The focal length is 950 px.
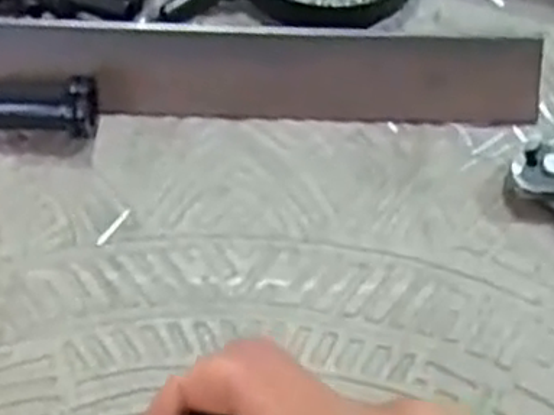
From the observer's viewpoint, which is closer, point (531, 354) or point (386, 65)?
point (531, 354)

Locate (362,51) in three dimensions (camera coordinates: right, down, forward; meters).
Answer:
(0.035, -0.064, 0.384)

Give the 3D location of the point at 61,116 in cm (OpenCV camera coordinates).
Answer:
(-8.1, -3.4, 35.8)

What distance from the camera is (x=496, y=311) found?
339 mm

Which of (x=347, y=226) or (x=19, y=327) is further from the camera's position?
(x=347, y=226)

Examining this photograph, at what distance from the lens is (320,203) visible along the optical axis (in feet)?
1.19

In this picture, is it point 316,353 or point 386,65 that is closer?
point 316,353

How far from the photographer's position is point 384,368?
0.32 meters

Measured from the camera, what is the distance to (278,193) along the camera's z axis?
1.197ft

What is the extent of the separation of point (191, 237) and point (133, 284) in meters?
0.03

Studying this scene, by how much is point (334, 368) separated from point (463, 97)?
132mm

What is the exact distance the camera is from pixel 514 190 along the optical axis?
1.198 feet

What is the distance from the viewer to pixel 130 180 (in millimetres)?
364

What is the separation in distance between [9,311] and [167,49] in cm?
12.2

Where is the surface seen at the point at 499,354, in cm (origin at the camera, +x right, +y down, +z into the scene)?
(7.7, 5.1, 32.9)

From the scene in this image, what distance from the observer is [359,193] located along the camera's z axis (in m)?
0.37

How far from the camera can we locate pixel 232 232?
0.35 m

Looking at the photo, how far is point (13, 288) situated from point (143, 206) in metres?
0.06

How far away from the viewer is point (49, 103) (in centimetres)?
36.1

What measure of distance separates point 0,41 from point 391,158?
6.37 inches

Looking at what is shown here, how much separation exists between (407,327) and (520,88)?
0.394 ft
